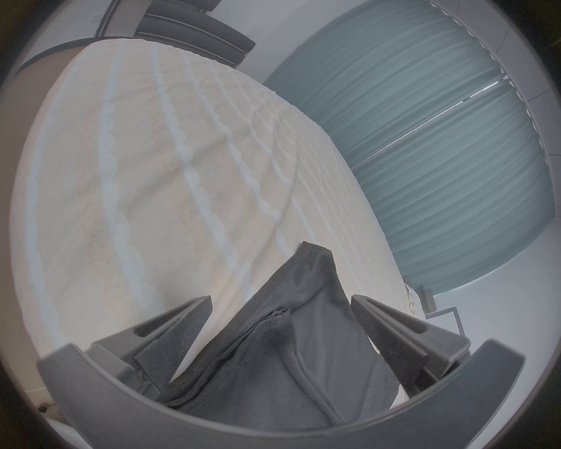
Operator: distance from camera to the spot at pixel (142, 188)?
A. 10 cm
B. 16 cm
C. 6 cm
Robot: A. 10 cm
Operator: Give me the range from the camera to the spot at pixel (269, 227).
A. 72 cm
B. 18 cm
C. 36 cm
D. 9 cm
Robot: B. 18 cm
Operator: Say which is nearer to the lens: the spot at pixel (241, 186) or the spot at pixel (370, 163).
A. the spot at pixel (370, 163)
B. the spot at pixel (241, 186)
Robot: B. the spot at pixel (241, 186)
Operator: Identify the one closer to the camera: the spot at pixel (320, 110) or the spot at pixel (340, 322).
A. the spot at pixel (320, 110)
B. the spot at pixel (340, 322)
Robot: B. the spot at pixel (340, 322)
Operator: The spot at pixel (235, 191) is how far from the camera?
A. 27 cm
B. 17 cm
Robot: B. 17 cm
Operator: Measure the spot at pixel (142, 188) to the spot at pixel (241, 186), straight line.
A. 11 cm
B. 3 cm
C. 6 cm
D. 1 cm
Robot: A. 11 cm
